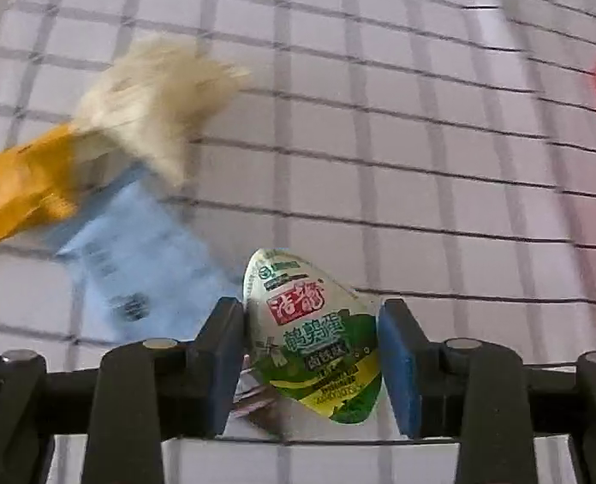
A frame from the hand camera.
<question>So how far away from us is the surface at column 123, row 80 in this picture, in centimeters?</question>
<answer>28.8</answer>
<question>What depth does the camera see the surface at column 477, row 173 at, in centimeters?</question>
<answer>37.5</answer>
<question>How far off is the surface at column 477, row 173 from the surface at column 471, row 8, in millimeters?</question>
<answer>153</answer>
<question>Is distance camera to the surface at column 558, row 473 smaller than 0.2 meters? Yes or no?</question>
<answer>No</answer>
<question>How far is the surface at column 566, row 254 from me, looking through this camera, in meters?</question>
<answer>0.365</answer>
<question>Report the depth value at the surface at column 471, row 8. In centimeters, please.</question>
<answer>44.6</answer>
